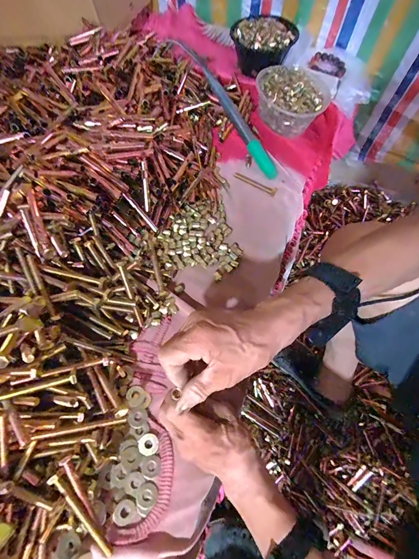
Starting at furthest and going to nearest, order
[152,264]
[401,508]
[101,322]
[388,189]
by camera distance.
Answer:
1. [388,189]
2. [401,508]
3. [152,264]
4. [101,322]

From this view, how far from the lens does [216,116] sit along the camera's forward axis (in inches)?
25.92

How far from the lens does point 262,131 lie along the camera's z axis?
26.58 inches

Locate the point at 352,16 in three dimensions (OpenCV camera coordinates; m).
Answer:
(0.340, -0.624, 0.683)

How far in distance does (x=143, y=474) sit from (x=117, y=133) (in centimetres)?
50.1

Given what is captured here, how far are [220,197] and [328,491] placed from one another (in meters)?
0.702

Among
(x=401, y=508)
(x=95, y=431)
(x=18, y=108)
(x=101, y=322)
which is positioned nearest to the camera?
(x=95, y=431)

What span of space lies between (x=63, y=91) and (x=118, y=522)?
2.412ft

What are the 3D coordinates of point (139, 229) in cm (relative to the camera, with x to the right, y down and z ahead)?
(-12.3, -8.8, 50.6)

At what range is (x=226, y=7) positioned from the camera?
0.791m

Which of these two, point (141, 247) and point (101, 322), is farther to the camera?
point (141, 247)

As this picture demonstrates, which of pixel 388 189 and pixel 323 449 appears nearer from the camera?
pixel 323 449

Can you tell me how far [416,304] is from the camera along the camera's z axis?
401mm

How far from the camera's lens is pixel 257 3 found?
2.492 feet

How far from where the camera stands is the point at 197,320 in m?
0.284

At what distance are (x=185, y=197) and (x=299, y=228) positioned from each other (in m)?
0.248

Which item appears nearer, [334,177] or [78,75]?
[78,75]

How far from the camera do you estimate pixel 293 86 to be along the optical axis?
604mm

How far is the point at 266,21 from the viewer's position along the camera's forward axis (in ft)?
2.236

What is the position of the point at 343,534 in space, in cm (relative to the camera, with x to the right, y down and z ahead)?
(29.9, 56.7, 64.0)

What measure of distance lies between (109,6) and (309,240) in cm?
94.3

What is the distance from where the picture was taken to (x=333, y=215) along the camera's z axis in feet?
3.329

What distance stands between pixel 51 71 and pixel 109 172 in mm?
318
